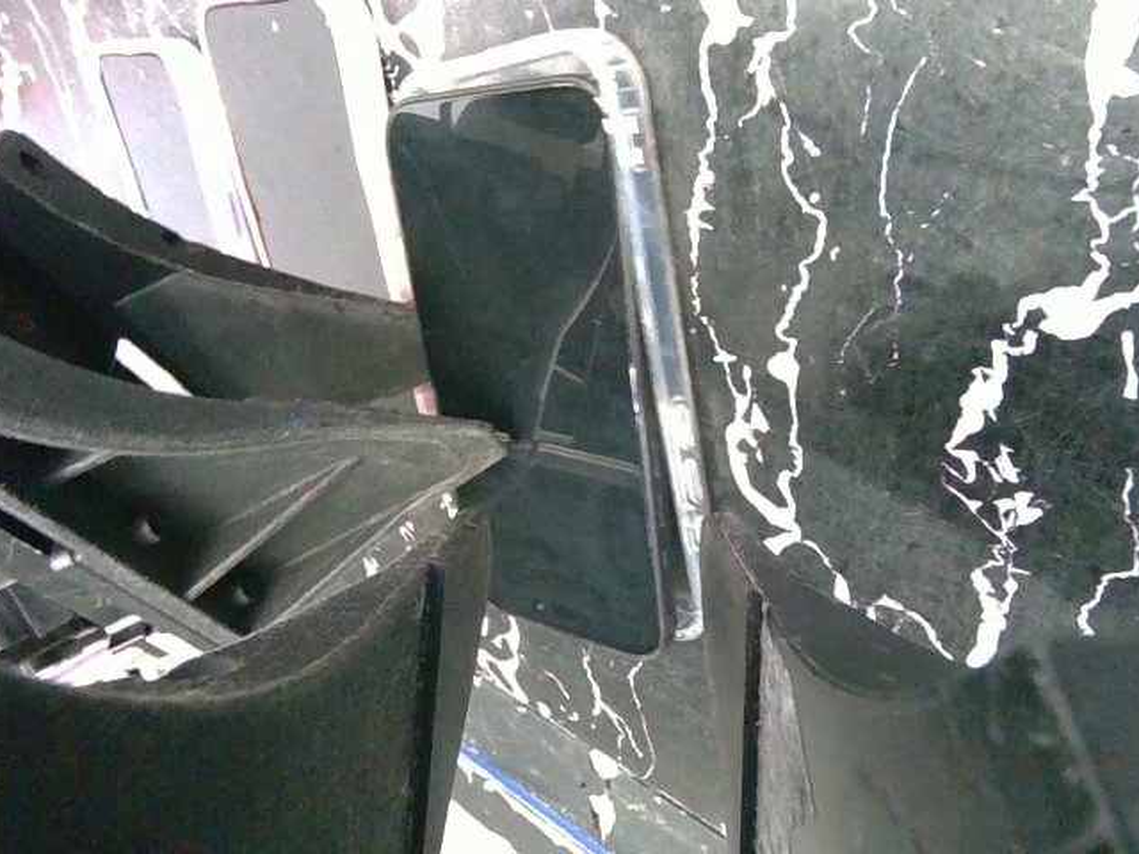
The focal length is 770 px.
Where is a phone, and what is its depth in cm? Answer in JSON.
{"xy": [527, 248], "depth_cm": 18.6}
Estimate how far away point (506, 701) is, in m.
0.33
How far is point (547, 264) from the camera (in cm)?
18.4
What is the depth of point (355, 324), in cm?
21.0
